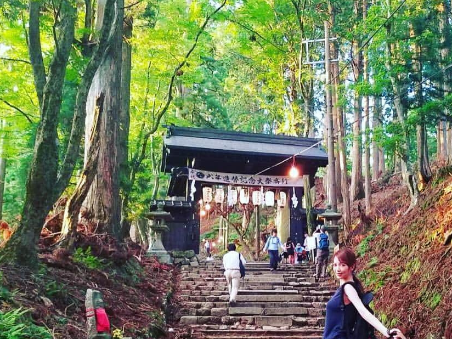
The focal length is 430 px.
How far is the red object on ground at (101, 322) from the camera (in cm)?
532.4
